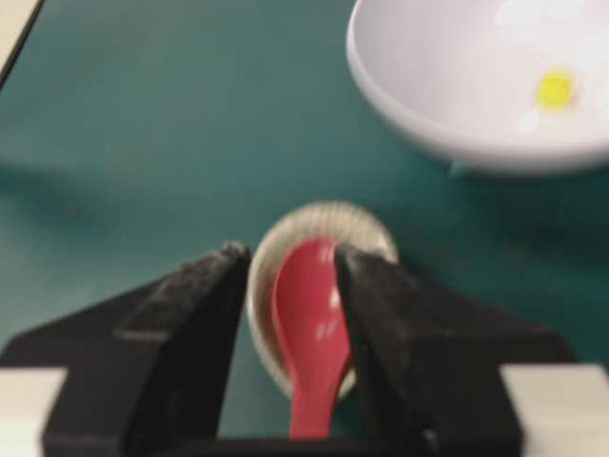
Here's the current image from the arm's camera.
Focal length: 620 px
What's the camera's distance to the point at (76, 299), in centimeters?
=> 30.4 cm
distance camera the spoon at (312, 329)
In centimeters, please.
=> 23.4 cm
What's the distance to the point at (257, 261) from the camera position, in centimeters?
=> 25.5 cm
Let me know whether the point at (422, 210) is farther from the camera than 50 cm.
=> no
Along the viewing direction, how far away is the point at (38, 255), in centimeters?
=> 32.6 cm
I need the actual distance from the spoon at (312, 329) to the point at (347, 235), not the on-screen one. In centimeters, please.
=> 4.6 cm
